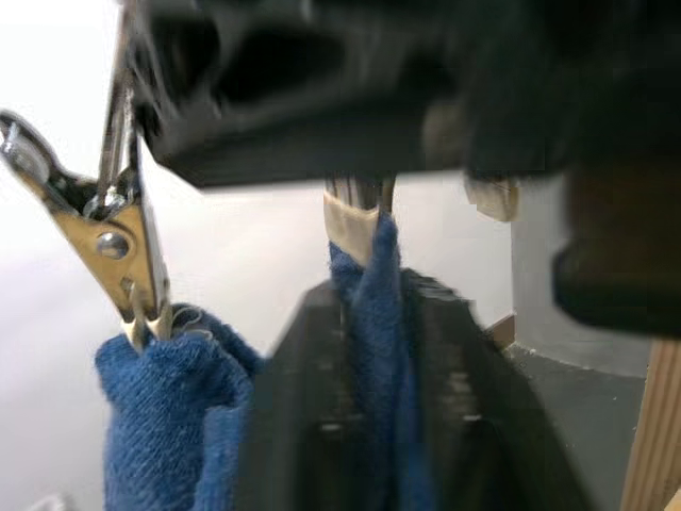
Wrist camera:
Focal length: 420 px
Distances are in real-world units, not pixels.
Q1. Any idea how far the spot at 208,385 is from the spot at 671,460?
A1. approximately 49.1cm

Q2. If I'm looking through this camera, how far away is the spot at 372,263?
A2. approximately 8.0cm

Q3. What is the direct line distance between the spot at 183,489 and the spot at 404,424?
A3. approximately 4.6cm

Q4. Let me know the depth of the spot at 671,460.
A4. approximately 39.4cm

Q5. What is the distance between the camera and the spot at 183,489?
A5. approximately 8.0cm

Q6. Less than 6cm between the lens and the spot at 208,385? (Y/N)
A6. N

